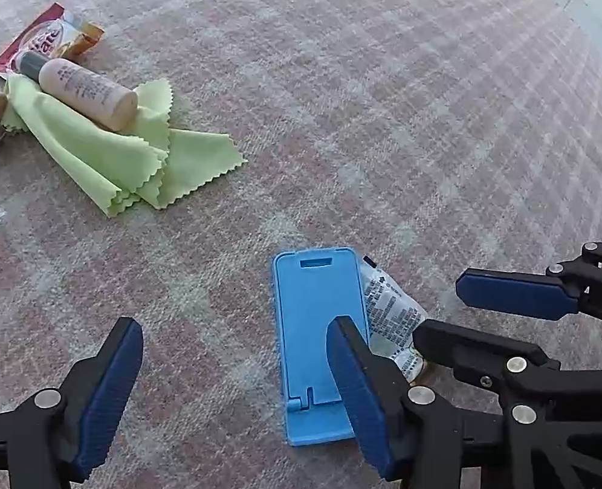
**Point to the red packet.**
x=43, y=40

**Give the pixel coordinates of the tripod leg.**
Not in this picture

